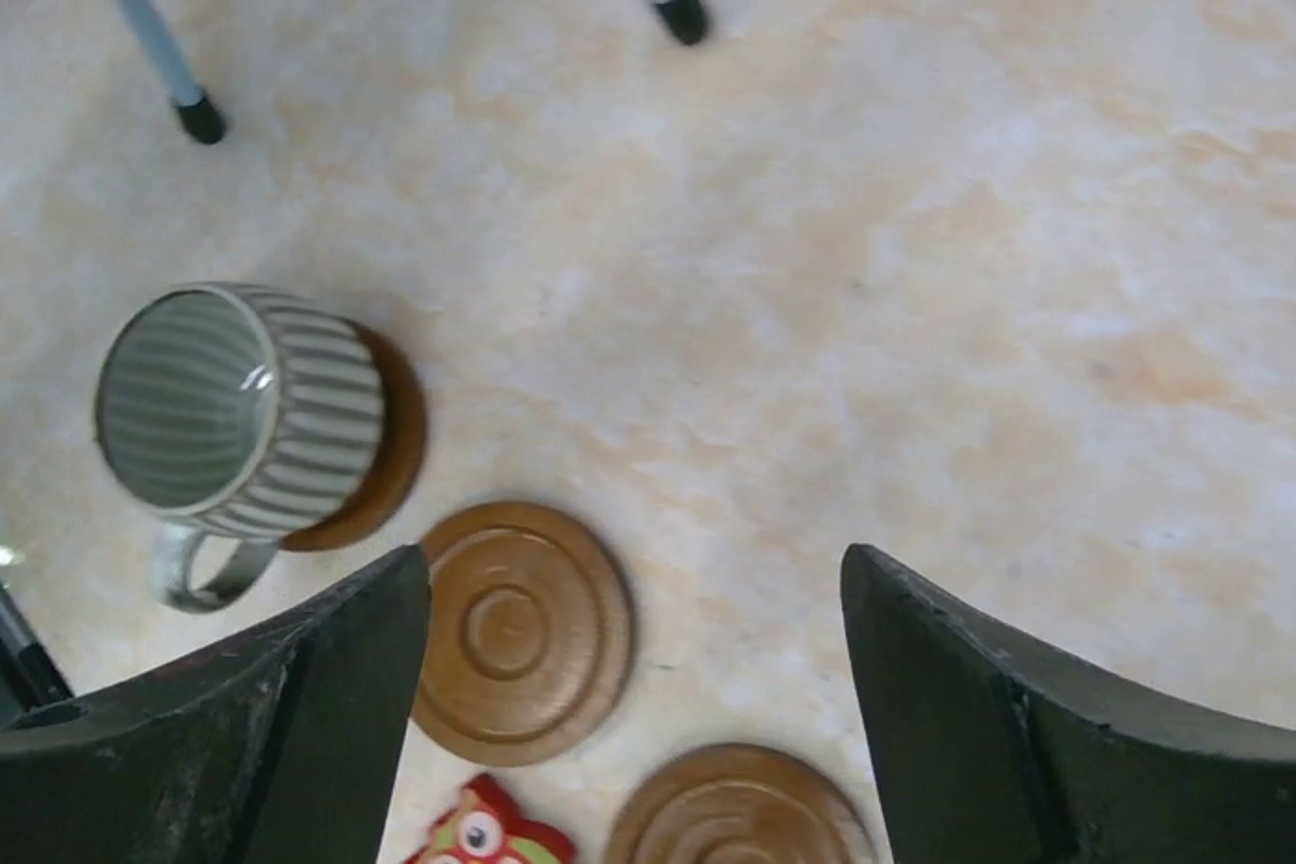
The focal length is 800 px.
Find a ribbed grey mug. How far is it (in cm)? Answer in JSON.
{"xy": [238, 399], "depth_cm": 36.4}
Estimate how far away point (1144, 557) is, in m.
0.300
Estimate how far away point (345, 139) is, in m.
0.386
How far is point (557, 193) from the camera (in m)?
0.362
